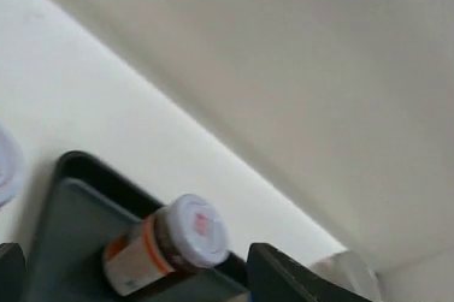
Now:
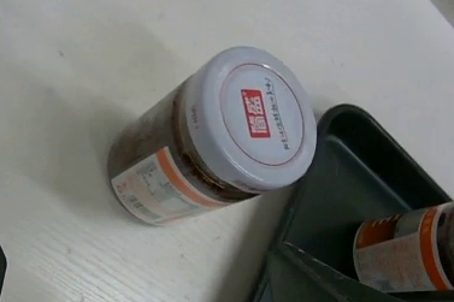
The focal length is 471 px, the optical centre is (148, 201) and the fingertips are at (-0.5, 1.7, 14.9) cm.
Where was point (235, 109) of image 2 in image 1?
out of view
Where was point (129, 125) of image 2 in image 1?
out of view
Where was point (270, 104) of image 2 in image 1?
out of view
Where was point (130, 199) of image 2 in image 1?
out of view
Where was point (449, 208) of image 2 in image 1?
[158, 213]
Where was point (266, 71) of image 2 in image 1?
out of view
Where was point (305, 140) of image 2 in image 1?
[16, 168]
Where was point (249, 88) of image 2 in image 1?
out of view
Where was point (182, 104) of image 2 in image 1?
out of view
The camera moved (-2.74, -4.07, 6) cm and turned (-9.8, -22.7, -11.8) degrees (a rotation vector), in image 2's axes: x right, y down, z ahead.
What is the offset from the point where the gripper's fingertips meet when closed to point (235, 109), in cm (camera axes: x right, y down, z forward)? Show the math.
In image 1: out of view, so can't triangulate
Depth ≈ 18.5 cm
Right of the camera = (x - centre x) * depth / focal length = (235 - 148) * 18.5 / 471 = 3.4 cm
Down from the camera = (y - centre y) * depth / focal length = (109 - 201) * 18.5 / 471 = -3.6 cm
From the fingertips = (right, down, depth) - fingertips = (3.4, -3.6, 18.5) - (-0.5, 1.7, 14.9) = (3.9, -5.3, 3.6) cm
Between the fingers? no
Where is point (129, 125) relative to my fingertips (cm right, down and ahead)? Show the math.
In image 1: out of view, so can't triangulate
Depth ≈ 25.3 cm
Right of the camera = (x - centre x) * depth / focal length = (129 - 148) * 25.3 / 471 = -1.0 cm
Down from the camera = (y - centre y) * depth / focal length = (125 - 201) * 25.3 / 471 = -4.1 cm
From the fingertips = (right, down, depth) - fingertips = (-1.0, -4.1, 25.3) - (-0.5, 1.7, 14.9) = (-0.5, -5.8, 10.4) cm
Between the fingers? no
